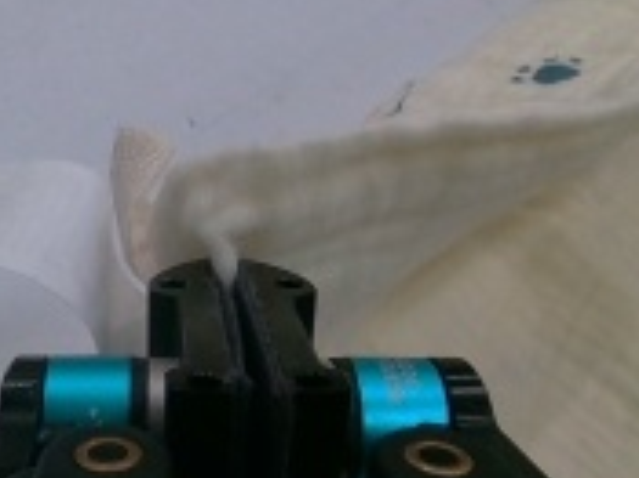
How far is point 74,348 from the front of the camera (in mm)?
165

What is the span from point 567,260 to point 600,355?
0.029 m

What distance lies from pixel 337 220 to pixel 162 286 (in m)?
0.063

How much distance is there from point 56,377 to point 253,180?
0.065 meters

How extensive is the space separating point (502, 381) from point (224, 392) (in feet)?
0.407

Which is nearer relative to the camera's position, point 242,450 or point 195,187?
point 242,450

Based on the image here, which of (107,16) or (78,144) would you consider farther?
(107,16)

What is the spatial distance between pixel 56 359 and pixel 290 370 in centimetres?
2.6

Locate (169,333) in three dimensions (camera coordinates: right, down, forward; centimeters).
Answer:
(-1.9, 1.2, 9.6)

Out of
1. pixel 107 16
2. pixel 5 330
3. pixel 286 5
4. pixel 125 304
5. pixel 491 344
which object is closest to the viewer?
pixel 125 304

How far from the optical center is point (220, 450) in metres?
0.078

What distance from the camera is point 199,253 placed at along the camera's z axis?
13.3cm

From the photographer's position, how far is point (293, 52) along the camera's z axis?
0.831 ft

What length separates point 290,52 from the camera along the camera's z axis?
9.96 inches

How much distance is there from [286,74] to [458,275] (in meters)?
0.082

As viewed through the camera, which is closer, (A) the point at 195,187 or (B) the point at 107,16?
(A) the point at 195,187

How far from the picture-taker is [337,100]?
0.798 feet

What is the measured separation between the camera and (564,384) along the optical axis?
0.639ft

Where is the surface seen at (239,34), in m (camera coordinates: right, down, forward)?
(-0.026, -0.064, 0.253)

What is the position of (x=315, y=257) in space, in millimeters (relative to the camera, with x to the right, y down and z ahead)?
(-1, 4, 161)

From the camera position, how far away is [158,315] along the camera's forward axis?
0.321 ft

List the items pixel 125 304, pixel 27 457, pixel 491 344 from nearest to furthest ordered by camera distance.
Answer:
1. pixel 27 457
2. pixel 125 304
3. pixel 491 344

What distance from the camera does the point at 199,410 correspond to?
0.255 feet
